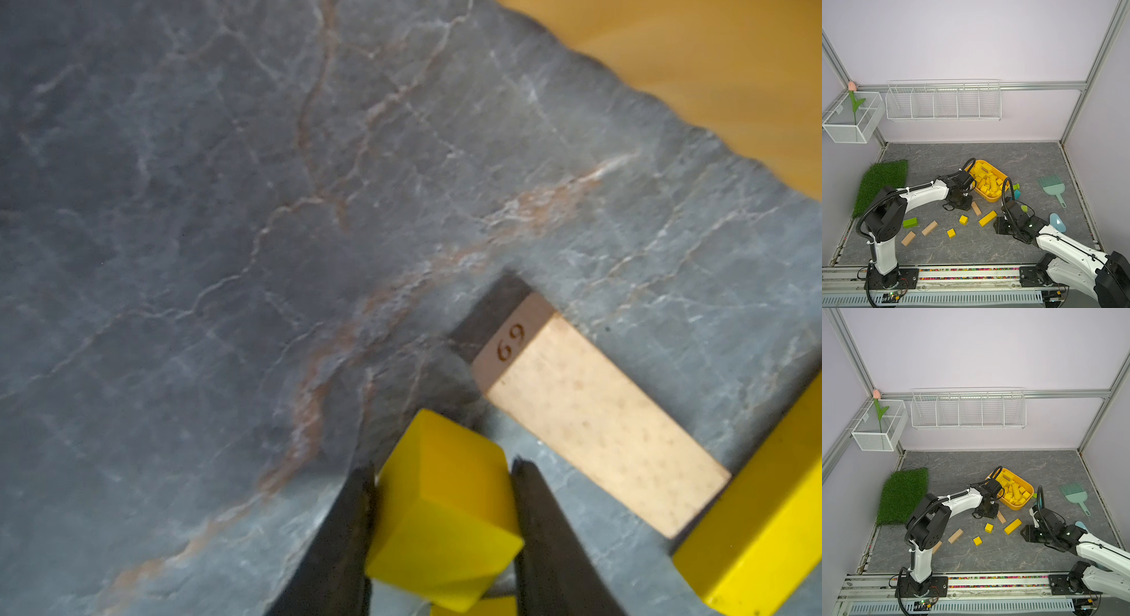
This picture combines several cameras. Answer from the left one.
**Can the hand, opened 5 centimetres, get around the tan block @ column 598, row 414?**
yes

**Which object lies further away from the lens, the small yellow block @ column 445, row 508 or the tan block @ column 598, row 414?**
the tan block

